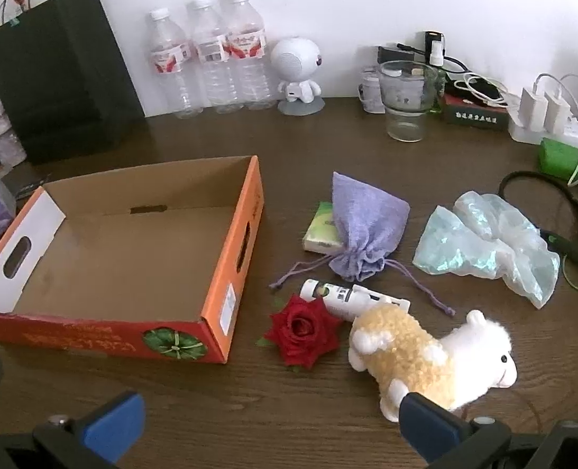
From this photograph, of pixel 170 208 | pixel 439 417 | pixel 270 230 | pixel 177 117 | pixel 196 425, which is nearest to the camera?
pixel 439 417

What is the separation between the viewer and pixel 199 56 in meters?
0.63

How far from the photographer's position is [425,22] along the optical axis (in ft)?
1.90

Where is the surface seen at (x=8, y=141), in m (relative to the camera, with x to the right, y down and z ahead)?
(-0.636, -0.248, 0.730)

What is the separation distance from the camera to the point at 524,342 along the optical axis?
31.2 centimetres

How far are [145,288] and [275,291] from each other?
5.82 inches

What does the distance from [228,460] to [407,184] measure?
1.268ft

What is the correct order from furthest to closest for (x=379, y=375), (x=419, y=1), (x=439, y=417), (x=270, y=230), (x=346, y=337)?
(x=419, y=1) > (x=270, y=230) > (x=346, y=337) > (x=379, y=375) > (x=439, y=417)

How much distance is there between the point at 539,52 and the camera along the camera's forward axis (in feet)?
1.82

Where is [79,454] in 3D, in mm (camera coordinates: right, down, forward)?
(-43, 43, 63)

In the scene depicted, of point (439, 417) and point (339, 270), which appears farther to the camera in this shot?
point (339, 270)

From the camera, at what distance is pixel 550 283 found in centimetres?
32.2

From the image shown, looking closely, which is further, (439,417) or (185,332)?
(185,332)

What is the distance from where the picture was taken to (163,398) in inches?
12.55

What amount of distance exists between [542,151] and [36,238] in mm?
747

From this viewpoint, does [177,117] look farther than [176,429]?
Yes

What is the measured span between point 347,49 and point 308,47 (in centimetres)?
8.1

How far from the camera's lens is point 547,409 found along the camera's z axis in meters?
0.26

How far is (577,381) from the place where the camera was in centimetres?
27.3

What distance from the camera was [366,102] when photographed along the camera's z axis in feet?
2.07

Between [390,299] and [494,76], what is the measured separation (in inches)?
21.03

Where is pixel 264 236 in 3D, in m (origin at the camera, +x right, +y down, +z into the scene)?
(-0.028, 0.003, 0.452)

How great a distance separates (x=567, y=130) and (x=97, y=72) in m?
0.80
